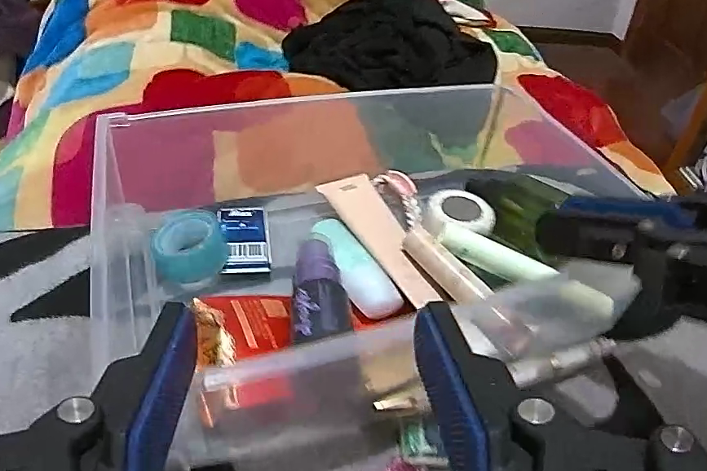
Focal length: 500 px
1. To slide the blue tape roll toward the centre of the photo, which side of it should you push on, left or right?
left
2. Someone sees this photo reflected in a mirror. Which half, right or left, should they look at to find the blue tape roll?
right
